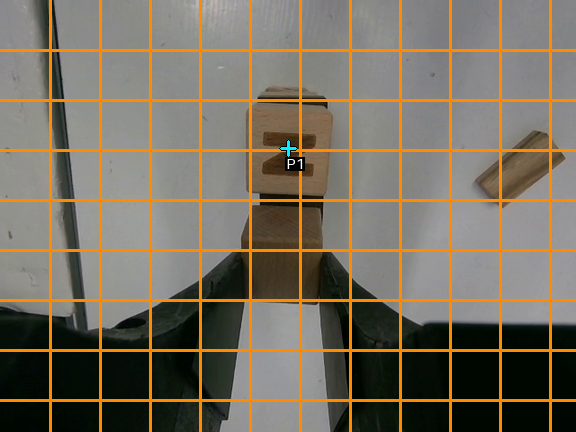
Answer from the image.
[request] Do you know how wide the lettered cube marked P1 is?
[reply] The lettered cube marked P1: about 2.9 cm.
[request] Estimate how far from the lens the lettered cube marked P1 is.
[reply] Looks like 12.4 cm.
